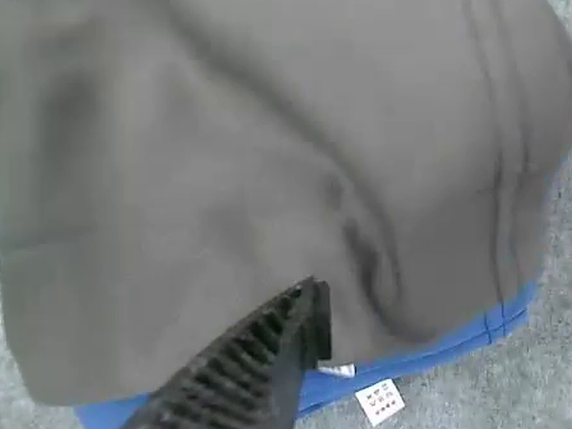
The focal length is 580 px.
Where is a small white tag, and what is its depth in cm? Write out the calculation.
Location: (377, 400)
Opposite edges: (364, 410), (398, 391)
Apparent size = √((398 − 364)² + (410 − 391)²) = 39 px
True size ≈ 1.5 cm
Depth = focal length × true size ÷ apparent size = 580 × 1.5 ÷ 39 = 22.3 cm
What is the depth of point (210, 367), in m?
0.101
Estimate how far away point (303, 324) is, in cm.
11.9
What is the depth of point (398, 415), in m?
0.222
